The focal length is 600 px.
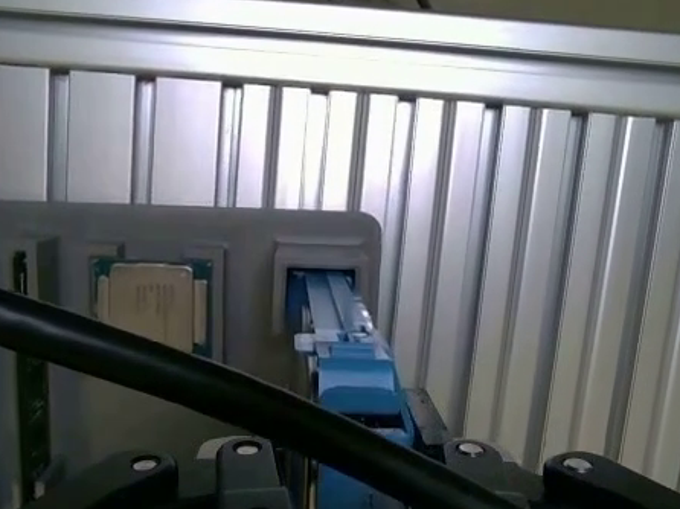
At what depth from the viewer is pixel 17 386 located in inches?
9.71

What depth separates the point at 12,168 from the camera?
26.5cm

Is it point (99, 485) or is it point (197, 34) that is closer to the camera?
point (99, 485)

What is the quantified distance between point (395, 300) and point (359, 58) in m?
0.113

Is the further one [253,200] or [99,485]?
[253,200]

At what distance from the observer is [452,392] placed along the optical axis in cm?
29.6

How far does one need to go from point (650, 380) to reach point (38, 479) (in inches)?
11.66

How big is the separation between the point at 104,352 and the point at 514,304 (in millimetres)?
247

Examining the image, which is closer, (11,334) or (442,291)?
(11,334)

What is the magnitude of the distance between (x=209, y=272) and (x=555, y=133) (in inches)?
6.73

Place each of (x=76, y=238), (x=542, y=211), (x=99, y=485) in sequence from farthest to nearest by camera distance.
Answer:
(x=542, y=211) → (x=76, y=238) → (x=99, y=485)

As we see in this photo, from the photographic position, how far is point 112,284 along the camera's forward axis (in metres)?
0.255

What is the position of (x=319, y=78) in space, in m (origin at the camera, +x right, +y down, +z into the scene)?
(-0.010, -0.080, 0.271)

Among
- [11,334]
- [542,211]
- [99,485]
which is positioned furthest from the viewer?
[542,211]

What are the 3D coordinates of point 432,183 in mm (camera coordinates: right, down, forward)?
(42, -33, 282)

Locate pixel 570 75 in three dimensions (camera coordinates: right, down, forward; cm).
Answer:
(10.6, -8.2, 28.1)

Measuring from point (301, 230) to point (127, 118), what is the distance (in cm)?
9.4

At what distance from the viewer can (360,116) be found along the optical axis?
276 millimetres

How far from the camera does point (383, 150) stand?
27.8 cm

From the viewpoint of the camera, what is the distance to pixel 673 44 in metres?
0.282

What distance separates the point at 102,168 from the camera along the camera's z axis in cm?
26.8

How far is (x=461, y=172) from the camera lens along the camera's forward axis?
0.926 feet

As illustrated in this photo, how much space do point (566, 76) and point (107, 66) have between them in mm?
210
